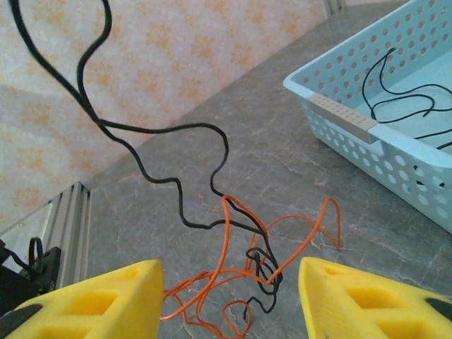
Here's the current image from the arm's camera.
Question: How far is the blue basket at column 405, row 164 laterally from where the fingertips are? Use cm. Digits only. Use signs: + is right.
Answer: 11.9

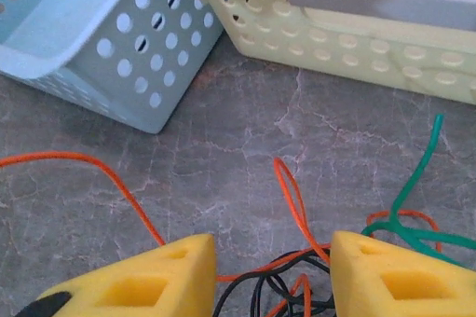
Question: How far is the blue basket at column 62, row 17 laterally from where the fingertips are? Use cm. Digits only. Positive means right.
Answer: -17.1

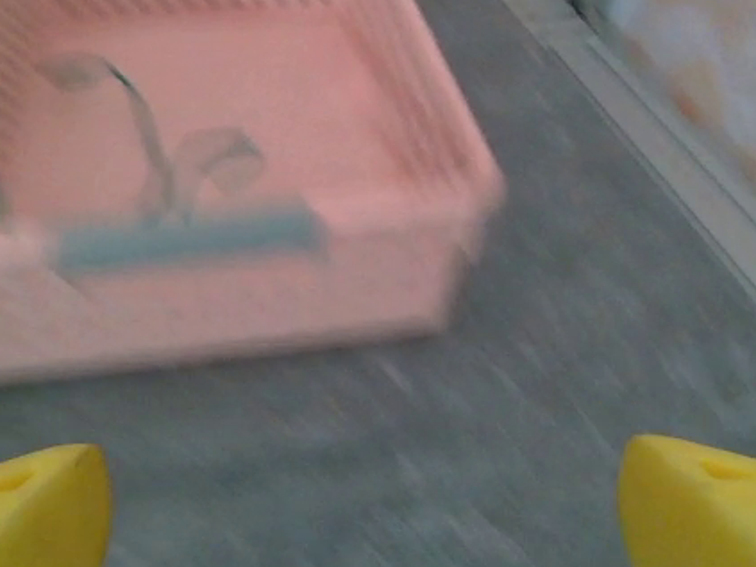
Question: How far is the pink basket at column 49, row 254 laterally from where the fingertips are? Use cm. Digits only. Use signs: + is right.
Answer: -9.2

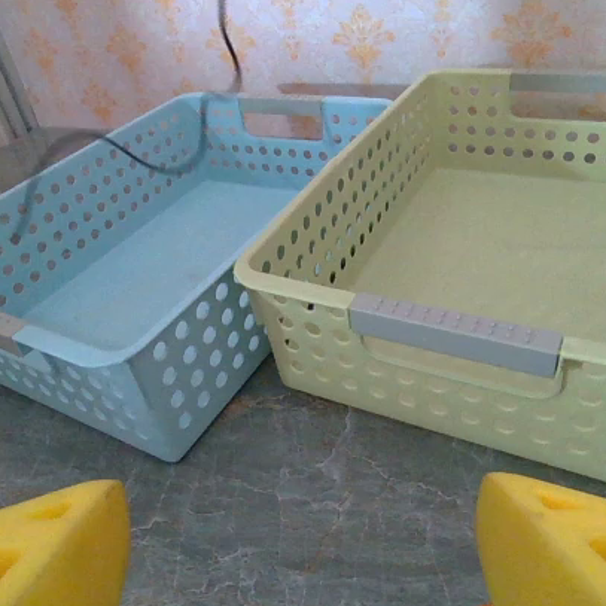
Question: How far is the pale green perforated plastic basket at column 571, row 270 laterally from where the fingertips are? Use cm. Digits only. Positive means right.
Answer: 16.7

